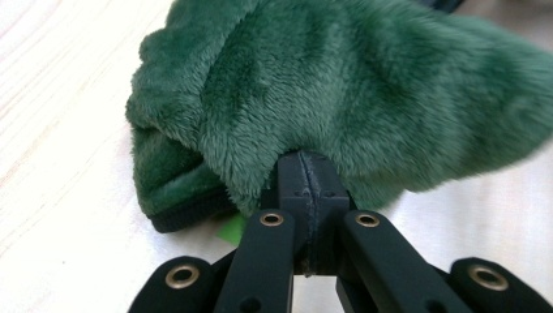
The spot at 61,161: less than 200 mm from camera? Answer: Yep.
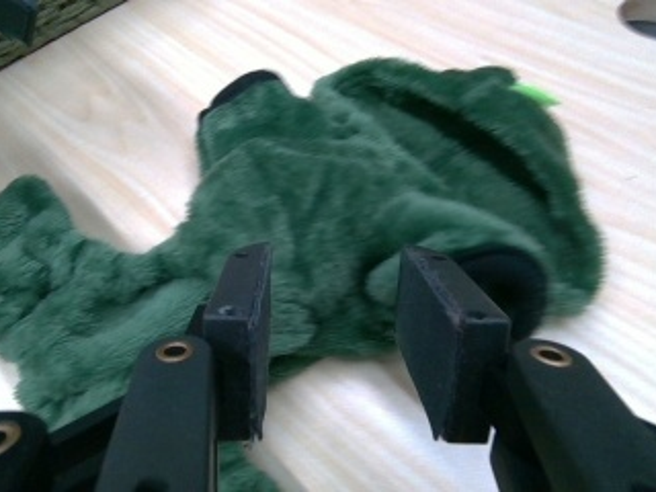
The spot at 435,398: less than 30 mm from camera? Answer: Nope.
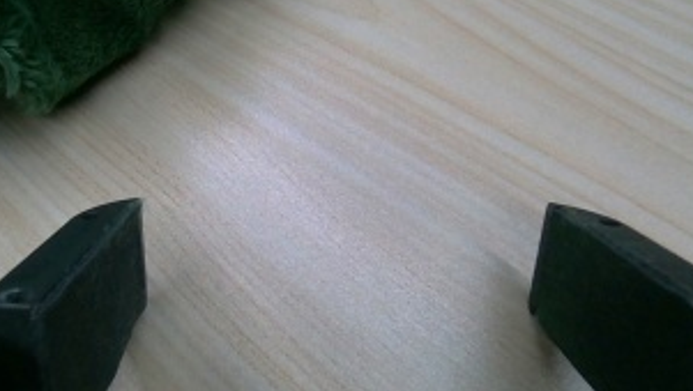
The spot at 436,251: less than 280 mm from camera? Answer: Yep.
